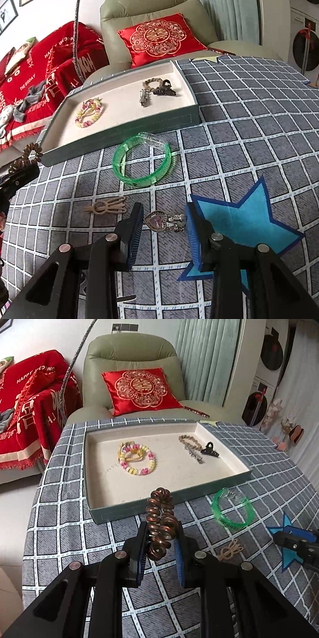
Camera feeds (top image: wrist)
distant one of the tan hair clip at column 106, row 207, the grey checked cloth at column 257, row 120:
the grey checked cloth
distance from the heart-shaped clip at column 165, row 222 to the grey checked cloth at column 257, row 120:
0.20 m
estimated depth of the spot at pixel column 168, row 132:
0.22 m
